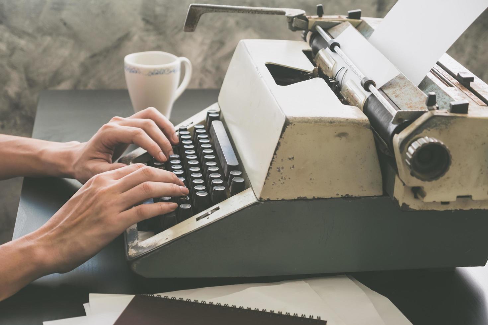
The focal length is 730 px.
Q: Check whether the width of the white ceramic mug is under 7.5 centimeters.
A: Nope
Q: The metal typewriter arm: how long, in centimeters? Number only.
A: 17.4
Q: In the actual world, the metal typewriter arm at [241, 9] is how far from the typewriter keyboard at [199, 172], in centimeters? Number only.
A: 26.9
